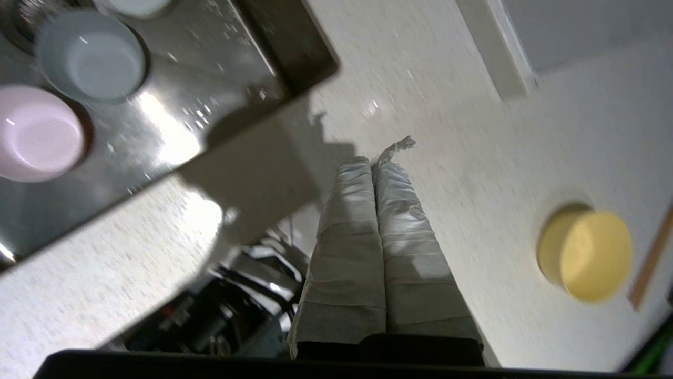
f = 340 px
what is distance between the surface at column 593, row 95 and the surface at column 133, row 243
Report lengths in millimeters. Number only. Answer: 634
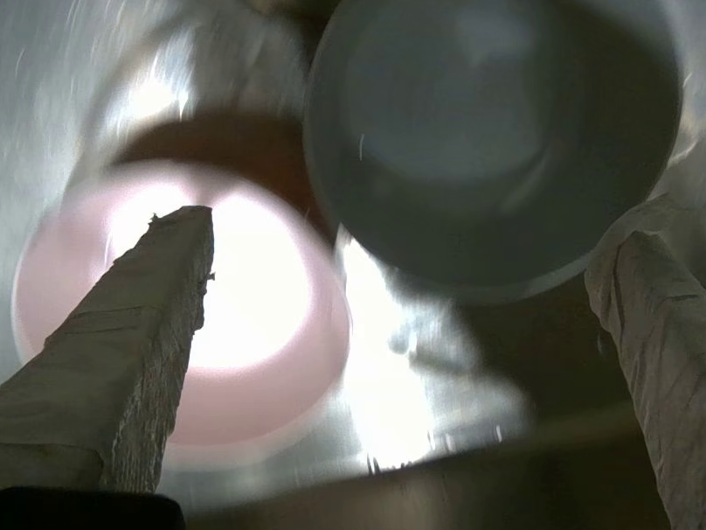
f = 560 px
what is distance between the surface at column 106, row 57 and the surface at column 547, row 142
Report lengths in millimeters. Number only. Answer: 173
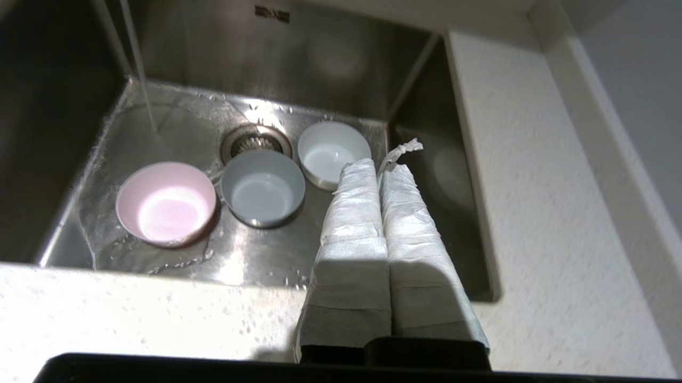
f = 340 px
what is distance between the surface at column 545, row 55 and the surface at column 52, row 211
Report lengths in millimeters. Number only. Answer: 721
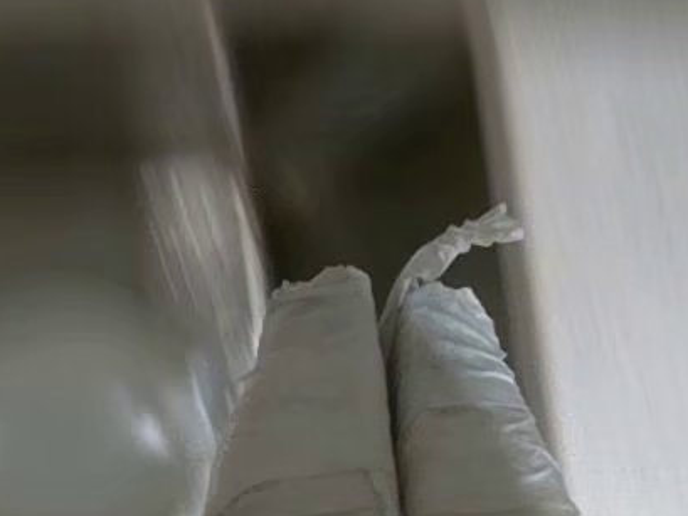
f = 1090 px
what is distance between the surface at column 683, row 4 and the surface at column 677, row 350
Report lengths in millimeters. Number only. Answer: 122
